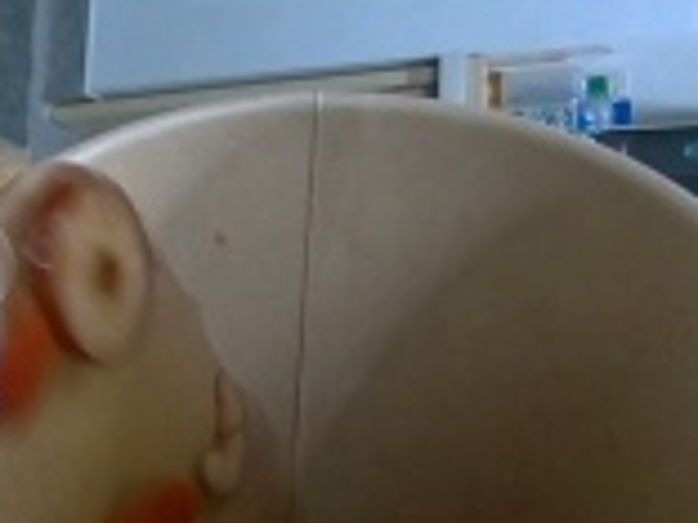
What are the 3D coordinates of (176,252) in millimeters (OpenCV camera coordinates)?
(-18, -1, 99)

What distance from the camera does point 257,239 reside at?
0.105 metres

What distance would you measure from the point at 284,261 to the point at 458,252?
0.019 metres

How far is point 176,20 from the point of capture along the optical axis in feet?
5.379

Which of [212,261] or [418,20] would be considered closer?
[212,261]

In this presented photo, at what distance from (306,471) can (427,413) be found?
0.064 ft

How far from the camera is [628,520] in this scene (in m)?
0.097

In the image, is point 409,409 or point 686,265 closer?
point 686,265

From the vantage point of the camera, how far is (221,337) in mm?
111

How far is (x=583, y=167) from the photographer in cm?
9.7

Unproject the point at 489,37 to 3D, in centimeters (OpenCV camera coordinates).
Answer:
(20.2, -32.7, 149.0)

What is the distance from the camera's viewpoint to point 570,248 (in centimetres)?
9.9

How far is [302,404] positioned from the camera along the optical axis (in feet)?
0.406

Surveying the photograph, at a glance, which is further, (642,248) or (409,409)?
(409,409)

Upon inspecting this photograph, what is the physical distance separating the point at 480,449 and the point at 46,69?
5.564 feet

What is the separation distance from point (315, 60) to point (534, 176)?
1499 mm

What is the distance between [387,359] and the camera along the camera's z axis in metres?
0.121
